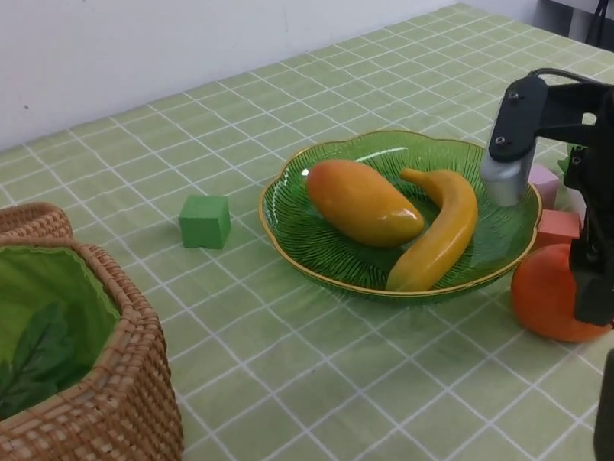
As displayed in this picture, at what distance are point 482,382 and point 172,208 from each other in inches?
13.47

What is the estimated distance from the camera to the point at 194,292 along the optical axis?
57.7 centimetres

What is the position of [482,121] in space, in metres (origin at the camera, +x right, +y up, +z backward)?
(0.202, 0.126, -0.781)

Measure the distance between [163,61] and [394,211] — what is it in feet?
1.328

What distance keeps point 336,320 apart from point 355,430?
100 millimetres

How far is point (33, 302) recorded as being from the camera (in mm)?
458

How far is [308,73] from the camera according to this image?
2.974 feet

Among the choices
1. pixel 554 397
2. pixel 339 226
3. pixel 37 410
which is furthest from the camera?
pixel 339 226

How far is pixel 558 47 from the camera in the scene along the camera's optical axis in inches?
37.12

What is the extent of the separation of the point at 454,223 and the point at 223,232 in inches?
7.84

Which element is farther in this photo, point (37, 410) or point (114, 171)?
point (114, 171)

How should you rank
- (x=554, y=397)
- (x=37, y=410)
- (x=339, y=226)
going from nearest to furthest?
1. (x=37, y=410)
2. (x=554, y=397)
3. (x=339, y=226)

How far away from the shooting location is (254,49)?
904 mm

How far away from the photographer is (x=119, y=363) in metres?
0.357

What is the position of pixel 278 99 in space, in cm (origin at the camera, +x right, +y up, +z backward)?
(-3.4, 16.1, -84.9)

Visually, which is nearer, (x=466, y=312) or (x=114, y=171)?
(x=466, y=312)

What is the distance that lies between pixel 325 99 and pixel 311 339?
397 mm

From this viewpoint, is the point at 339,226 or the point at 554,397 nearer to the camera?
the point at 554,397

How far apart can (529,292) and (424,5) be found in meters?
0.686

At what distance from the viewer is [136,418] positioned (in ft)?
1.196

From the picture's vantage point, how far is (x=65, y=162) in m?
0.755

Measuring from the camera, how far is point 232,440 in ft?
1.519

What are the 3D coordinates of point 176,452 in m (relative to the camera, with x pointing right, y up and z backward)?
(-0.078, -0.133, -0.430)
